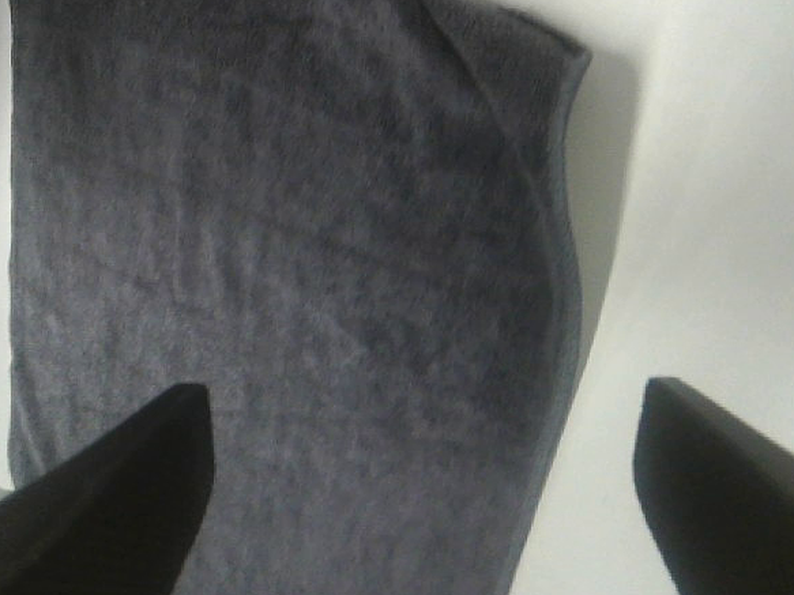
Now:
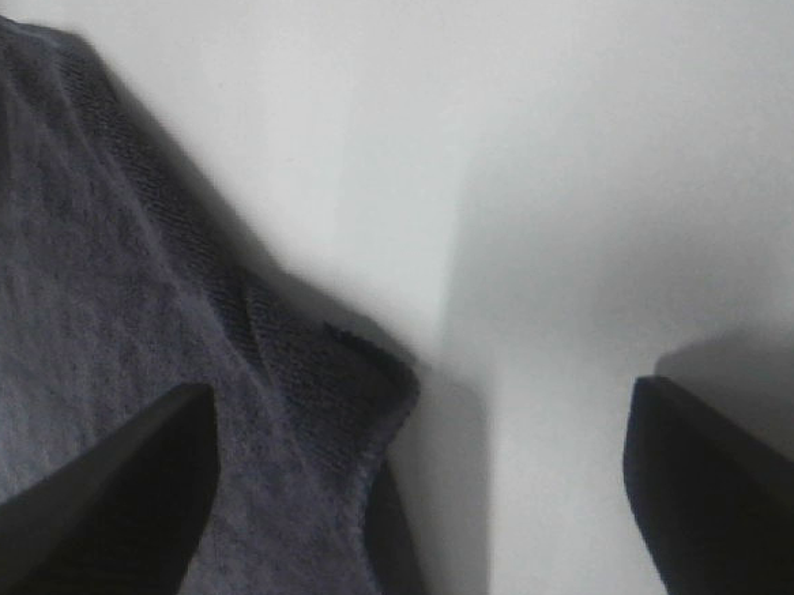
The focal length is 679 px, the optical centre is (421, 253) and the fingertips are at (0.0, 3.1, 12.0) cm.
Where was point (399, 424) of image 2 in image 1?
[583, 72]
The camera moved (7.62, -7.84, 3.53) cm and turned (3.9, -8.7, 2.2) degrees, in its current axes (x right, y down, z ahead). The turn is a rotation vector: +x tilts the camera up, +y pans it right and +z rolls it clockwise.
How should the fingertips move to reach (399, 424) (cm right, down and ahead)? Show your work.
Same point in image 1: (583, 72)
Lens distortion: small
With the camera's turn undone = (583, 72) rotated by (-3.9, 8.7, -2.2) degrees = (687, 105)
Shift in y = 105 - 424 = -319 px
Pixels from centre = 105 - 253 = -148 px
Depth = (focal length * move down - pixels from centre * move ahead) / shift = (679 * (-7.84) - (-148) * 3.53) / (-319) = (-5323.36 - (-522.44)) / (-319) = -4800.92 / (-319) = 15.0 cm
Right of the camera = (x - centre x) * depth / focal length = (399 - 421) * 15.0 / 679 = -0.5 cm
Down from the camera = (y - centre y) * depth / focal length = (424 - 253) * 15.0 / 679 = 3.8 cm
From the fingertips = (right, down, depth) - fingertips = (-0.5, 3.8, 15.0) - (0.0, 3.1, 12.0) = (-0.5, 0.7, 3.0) cm
Would the fingertips close on that exact spot? no
